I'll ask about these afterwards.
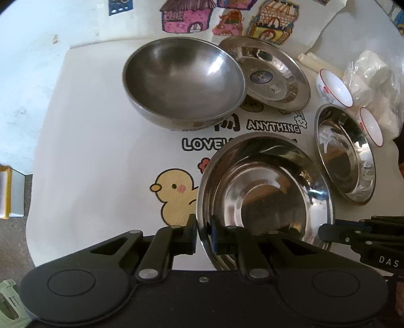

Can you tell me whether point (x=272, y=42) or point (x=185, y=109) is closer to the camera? Point (x=185, y=109), I think.
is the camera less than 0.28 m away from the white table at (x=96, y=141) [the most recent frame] yes
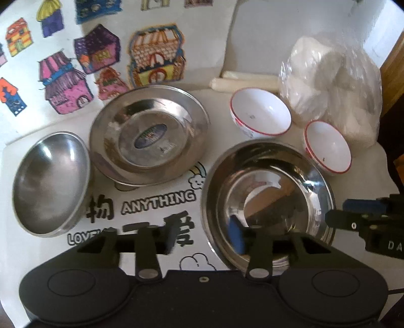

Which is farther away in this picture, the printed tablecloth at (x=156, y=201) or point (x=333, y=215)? the printed tablecloth at (x=156, y=201)
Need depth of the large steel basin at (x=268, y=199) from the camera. That's 0.218 m.
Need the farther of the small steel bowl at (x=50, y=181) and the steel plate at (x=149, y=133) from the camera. The steel plate is more distant.
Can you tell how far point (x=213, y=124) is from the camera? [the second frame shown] Its depth is about 0.270 m.
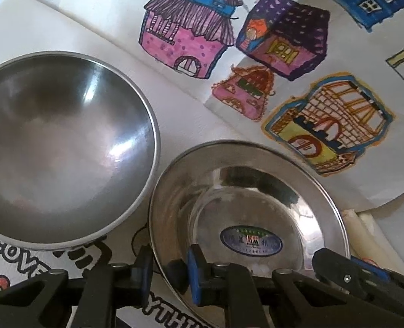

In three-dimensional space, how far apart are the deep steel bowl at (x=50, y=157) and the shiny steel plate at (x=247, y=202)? That's roughly 0.148 m.
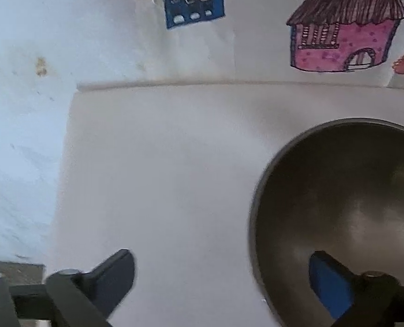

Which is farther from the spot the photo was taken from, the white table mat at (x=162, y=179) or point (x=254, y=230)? Probably the white table mat at (x=162, y=179).
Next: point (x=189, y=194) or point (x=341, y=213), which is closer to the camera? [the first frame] Point (x=189, y=194) is the nearer one.
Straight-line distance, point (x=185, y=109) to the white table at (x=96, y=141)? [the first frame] Estimated: 0.106 m.
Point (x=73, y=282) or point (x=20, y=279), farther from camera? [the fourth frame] My answer is point (x=20, y=279).
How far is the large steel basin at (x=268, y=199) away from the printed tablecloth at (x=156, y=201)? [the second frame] About 0.134 m, straight-line.
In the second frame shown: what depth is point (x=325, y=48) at About 0.168 m from the camera.
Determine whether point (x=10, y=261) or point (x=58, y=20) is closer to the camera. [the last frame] That's point (x=58, y=20).
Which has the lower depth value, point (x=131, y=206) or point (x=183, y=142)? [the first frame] Point (x=131, y=206) is nearer the lens.
